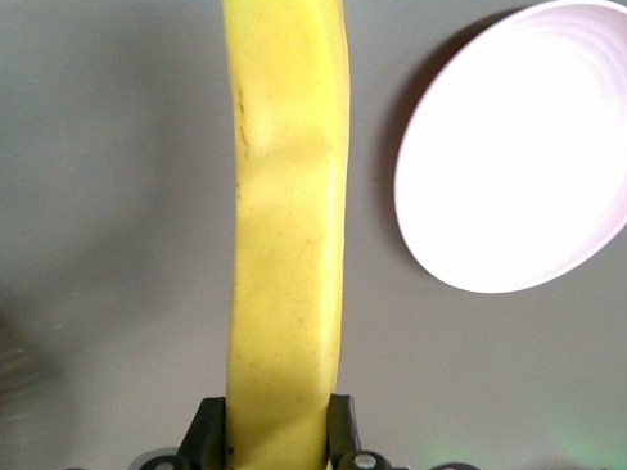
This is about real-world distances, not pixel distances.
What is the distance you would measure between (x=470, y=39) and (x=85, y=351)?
0.320m

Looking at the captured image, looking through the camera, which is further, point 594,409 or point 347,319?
point 594,409

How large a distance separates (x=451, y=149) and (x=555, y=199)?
0.327 feet

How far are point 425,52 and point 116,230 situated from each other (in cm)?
21.3

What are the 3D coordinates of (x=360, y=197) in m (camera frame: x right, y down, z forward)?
(0.031, -0.025, 0.328)

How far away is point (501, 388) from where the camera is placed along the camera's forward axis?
462 mm

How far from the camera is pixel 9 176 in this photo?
0.892 feet

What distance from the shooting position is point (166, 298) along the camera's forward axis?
0.333 meters

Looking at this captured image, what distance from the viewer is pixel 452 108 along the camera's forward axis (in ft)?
0.992

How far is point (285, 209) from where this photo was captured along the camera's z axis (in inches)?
5.29

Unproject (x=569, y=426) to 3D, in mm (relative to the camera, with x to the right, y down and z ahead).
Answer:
(270, 203, 520)

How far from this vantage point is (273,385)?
138 millimetres

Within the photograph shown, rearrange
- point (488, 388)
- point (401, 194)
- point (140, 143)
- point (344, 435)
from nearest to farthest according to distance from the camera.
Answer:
point (344, 435) → point (140, 143) → point (401, 194) → point (488, 388)

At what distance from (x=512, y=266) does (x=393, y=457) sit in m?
0.232

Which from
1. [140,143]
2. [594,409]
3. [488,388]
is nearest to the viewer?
[140,143]

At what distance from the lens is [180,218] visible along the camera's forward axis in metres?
0.307

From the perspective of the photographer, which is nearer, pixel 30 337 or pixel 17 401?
pixel 30 337

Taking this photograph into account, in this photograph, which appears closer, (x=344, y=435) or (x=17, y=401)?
(x=344, y=435)

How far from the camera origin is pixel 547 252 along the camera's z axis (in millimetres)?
370

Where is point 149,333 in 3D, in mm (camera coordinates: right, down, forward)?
(-114, 68, 343)

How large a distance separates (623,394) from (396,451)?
251 millimetres

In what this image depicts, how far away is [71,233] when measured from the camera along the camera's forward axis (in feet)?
0.970

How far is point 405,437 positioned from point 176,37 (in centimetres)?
39.2
